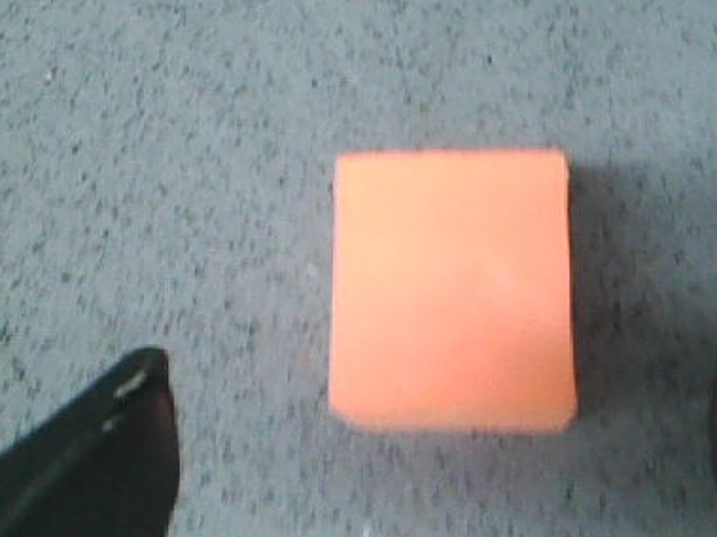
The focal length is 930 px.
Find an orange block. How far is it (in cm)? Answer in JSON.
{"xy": [453, 290], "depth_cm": 22.6}
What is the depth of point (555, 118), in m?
0.310
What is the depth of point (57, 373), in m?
0.284
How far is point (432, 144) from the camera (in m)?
0.308
